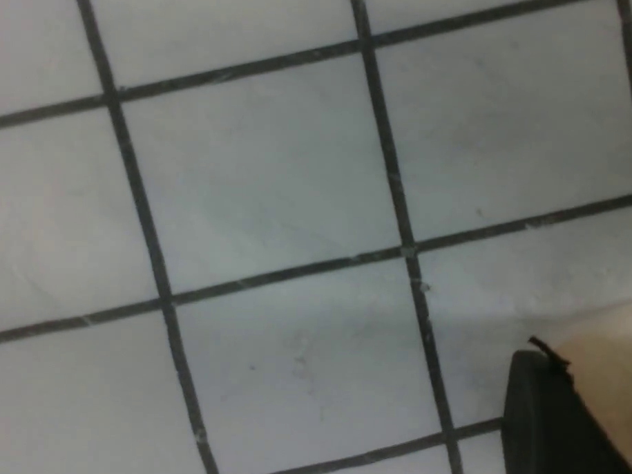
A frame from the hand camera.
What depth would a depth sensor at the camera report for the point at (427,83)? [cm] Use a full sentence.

The z-distance from the camera to the point at (427,83) is 11.9 centimeters.

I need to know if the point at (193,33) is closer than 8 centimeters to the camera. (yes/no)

no

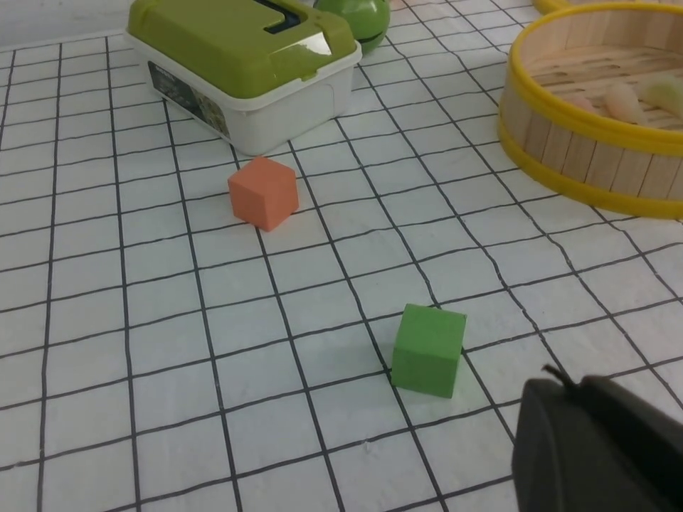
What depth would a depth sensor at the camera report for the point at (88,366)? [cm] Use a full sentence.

The z-distance from the camera to the point at (88,366) is 37.9 centimeters.

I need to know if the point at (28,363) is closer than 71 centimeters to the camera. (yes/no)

yes

